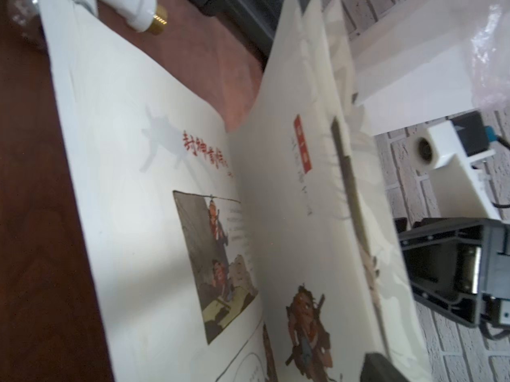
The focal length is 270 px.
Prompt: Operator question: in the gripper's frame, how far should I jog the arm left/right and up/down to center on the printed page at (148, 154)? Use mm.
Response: It's 48 millimetres to the left and 55 millimetres up.

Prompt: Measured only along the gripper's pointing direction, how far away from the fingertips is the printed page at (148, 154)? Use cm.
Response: 4.8 centimetres ahead.

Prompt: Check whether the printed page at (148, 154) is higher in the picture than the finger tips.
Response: Yes.

